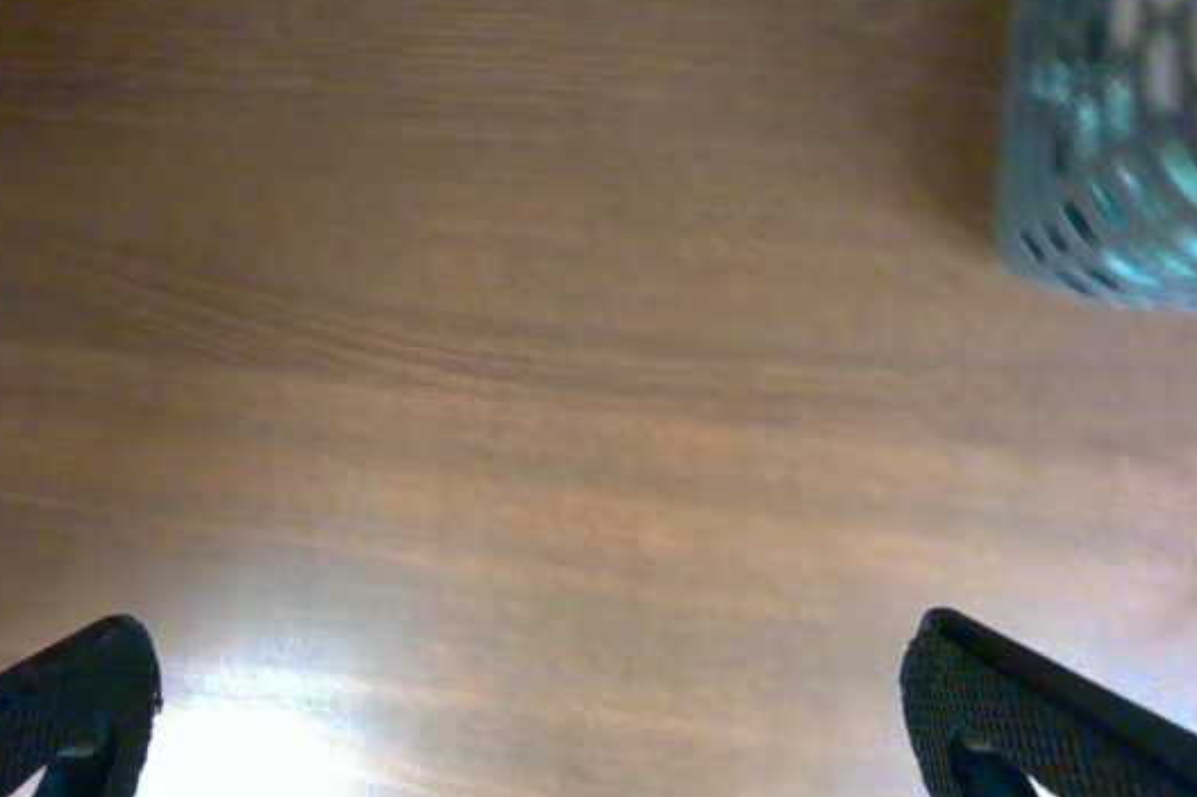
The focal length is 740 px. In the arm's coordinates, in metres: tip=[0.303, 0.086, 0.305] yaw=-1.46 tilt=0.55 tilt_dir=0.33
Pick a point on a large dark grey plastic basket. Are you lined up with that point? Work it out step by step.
Large dark grey plastic basket: at (1134, 221)
Spot straight below the gripper: (625, 501)
Offset right in the image ≈ 0.183 m
Offset up in the image ≈ 0.109 m
Image right, in the arm's axes = (cos(yaw), sin(yaw)) = (cos(-1.46), sin(-1.46)) = (0.111, -0.994)
Image up, in the arm's axes = (-sin(yaw), cos(yaw)) = (0.994, 0.111)
Move = offset right × image right + offset up × image up = 0.183 × (0.111, -0.994) + 0.109 × (0.994, 0.111) = (0.129, -0.170) m
Goal = tip + move = (0.303, 0.086) + (0.129, -0.170) = (0.432, -0.084) m
Length of the move = √(0.129² + (-0.170)²) = 0.213 m
Lined up (within 0.02 m)? 0.213 ≥ 0.02, so no
